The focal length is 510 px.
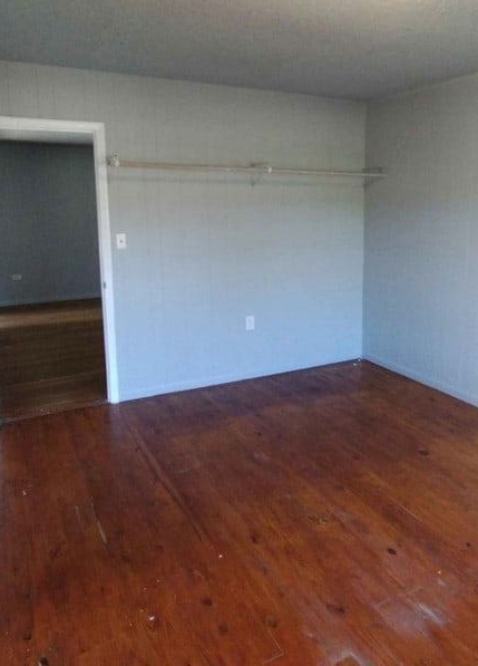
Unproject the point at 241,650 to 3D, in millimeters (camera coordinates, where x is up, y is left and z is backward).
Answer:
(-1086, -9, -1776)

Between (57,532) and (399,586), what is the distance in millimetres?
1564

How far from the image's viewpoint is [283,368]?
15.4 ft

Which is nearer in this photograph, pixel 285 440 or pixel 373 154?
pixel 285 440

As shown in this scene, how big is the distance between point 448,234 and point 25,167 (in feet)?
22.0

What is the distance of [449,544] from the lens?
2.28 metres

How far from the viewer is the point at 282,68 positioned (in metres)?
3.40

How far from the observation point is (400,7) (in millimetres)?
2331

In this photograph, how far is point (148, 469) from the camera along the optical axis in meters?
3.05

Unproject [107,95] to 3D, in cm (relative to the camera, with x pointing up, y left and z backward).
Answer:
(170, 94, -361)

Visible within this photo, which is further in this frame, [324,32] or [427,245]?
[427,245]

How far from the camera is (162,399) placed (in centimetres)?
411

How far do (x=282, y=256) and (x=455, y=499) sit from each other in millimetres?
2518

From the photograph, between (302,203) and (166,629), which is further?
(302,203)

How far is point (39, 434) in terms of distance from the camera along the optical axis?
3565mm

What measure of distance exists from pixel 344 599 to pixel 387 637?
22cm

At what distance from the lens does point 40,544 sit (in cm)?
239

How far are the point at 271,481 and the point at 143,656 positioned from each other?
1.24 m

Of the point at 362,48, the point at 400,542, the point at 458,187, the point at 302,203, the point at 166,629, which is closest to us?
the point at 166,629

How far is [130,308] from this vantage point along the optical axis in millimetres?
3969

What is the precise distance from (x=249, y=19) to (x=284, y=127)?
5.91ft

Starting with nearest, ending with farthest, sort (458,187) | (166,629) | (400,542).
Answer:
(166,629)
(400,542)
(458,187)

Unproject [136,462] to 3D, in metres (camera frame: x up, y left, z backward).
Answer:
(-0.78, 0.62, -3.14)
